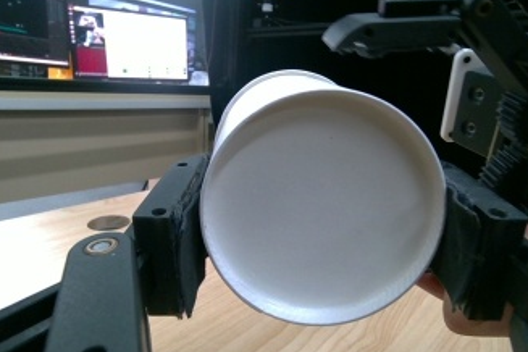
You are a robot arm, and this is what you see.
Operator: the white paper cup @ 323,197, width
Report lengths in metres. Just the number.
Robot: 0.058
